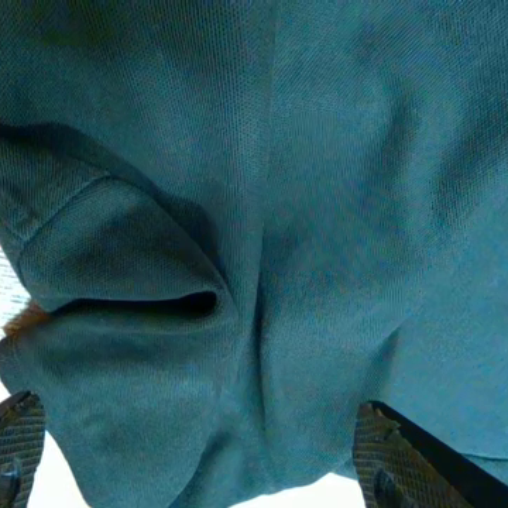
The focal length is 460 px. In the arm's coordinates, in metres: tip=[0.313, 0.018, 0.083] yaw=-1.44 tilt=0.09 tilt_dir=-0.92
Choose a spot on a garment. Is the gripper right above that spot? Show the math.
Garment: pixel (312, 192)
Going straight down, the gripper lands at: (185, 262)
Gap right in the picture ≈ 0.049 m
Gap up in the picture ≈ 0.022 m
Picture right, in the arm's axes = (cos(yaw), sin(yaw)) = (cos(-1.44), sin(-1.44)) = (0.130, -0.991)
Picture up, in the arm's axes = (-sin(yaw), cos(yaw)) = (0.991, 0.130)
Move = gap right × picture right + gap up × picture up = 0.049 × (0.130, -0.991) + 0.022 × (0.991, 0.130) = (0.028, -0.046) m
Target = tip + move = (0.313, 0.018) + (0.028, -0.046) = (0.341, -0.028) m
Length of the move = √(0.028² + (-0.046)²) = 0.054 m
Lined up (within 0.02 m)? 0.054 ≥ 0.02, so no
